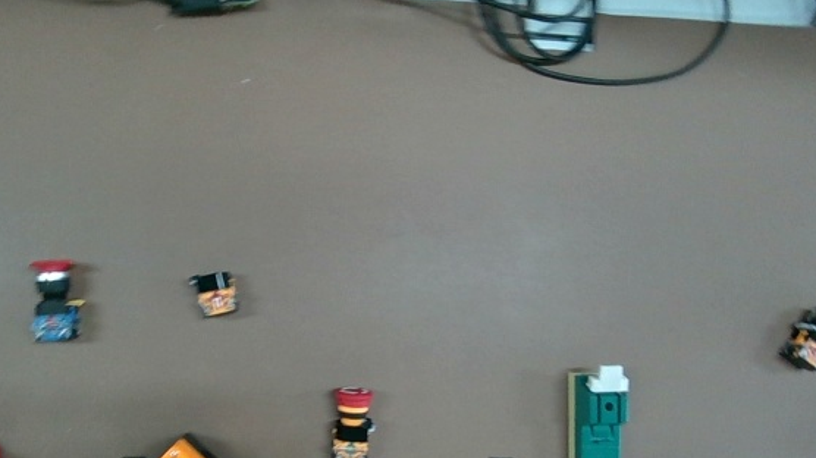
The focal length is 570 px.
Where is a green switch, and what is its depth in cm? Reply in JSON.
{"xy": [599, 408], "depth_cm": 57.3}
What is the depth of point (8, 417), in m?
0.561
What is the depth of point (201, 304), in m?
0.557
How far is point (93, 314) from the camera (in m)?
0.572
